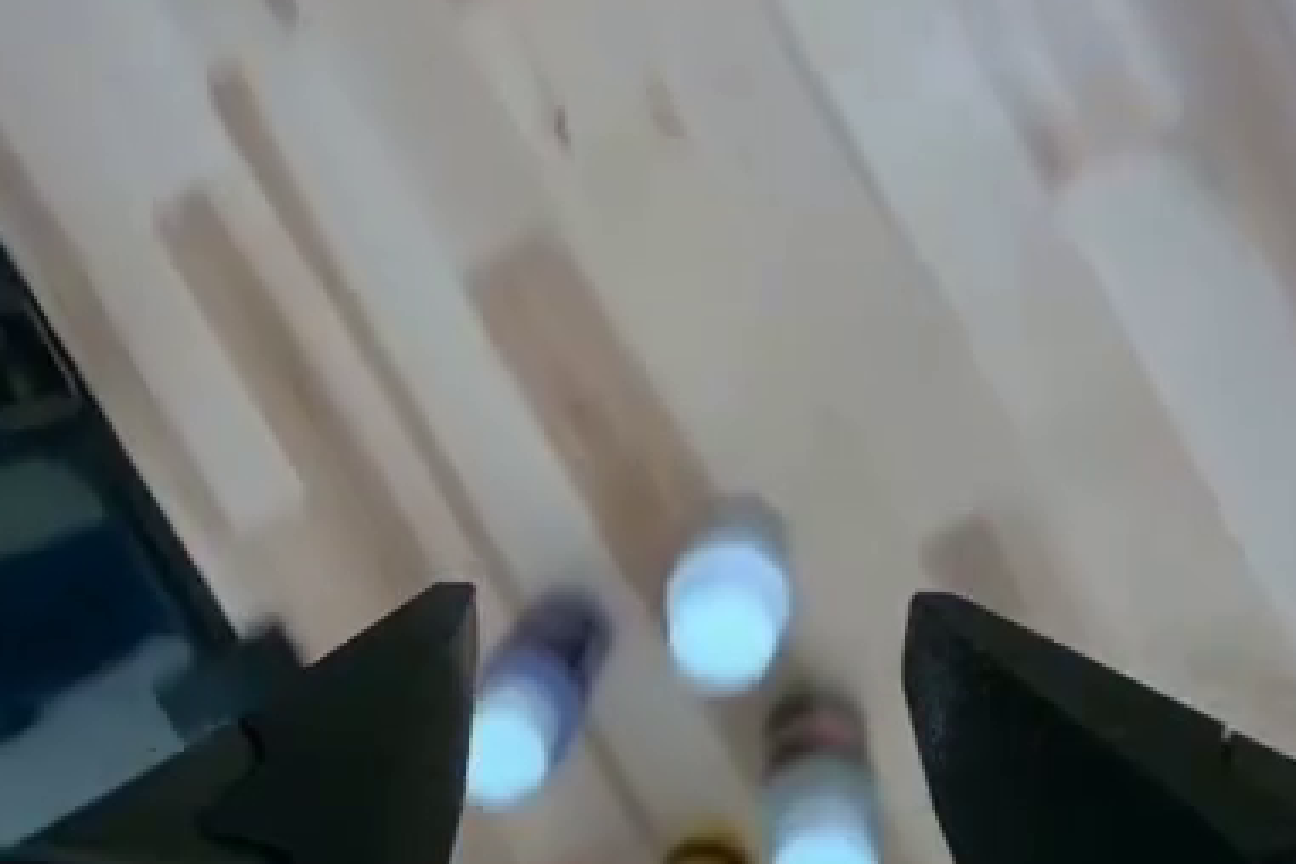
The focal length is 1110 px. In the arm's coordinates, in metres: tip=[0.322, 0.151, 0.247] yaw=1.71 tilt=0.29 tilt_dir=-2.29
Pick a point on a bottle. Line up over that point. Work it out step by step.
Bottle: pixel (814, 797)
Going straight down, the gripper lands at: (780, 390)
Offset right in the picture ≈ 0.015 m
Offset up in the picture ≈ -0.103 m
Picture right, in the arm's axes = (cos(yaw), sin(yaw)) = (cos(1.71), sin(1.71)) = (-0.139, 0.990)
Picture up, in the arm's axes = (-sin(yaw), cos(yaw)) = (-0.990, -0.139)
Move = offset right × picture right + offset up × picture up = 0.015 × (-0.139, 0.990) + (-0.103) × (-0.990, -0.139) = (0.100, 0.029) m
New position = tip + move = (0.322, 0.151) + (0.100, 0.029) = (0.422, 0.180) m
Distance to move = √(0.100² + 0.029²) = 0.104 m
Lined up before the move (within 0.02 m)? 0.104 ≥ 0.02, so no
